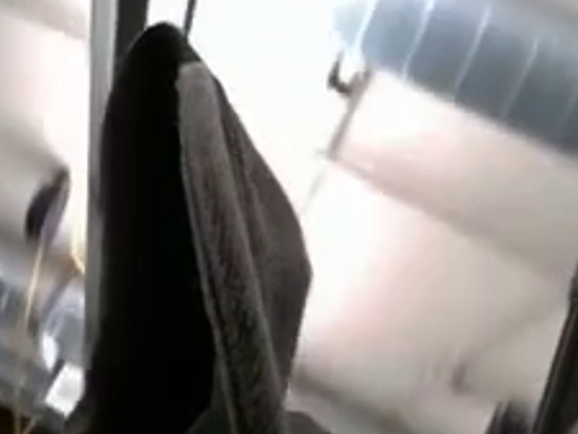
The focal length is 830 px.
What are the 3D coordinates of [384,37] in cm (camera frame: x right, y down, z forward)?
(20.5, -40.1, 197.0)

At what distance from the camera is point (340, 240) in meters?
3.406

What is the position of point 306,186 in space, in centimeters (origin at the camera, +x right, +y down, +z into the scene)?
(5.7, -11.1, 320.2)

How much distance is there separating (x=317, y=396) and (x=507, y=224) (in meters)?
1.845

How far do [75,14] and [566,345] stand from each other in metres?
2.474

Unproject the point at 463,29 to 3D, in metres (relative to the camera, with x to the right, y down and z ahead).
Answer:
(0.364, -0.397, 1.893)

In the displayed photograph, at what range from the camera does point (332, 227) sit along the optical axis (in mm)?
3337

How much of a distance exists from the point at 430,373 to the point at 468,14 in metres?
2.448

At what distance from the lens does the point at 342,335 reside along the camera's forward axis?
402.1cm

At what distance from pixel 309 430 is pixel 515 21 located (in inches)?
75.03

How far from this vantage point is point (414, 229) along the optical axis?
3188 millimetres

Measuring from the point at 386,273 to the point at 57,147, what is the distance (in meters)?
1.522

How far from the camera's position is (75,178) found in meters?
3.762

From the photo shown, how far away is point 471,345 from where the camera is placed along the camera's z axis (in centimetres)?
369.1

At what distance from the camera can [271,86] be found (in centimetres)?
282.1

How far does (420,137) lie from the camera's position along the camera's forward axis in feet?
9.176

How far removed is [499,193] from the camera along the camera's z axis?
288.7 cm
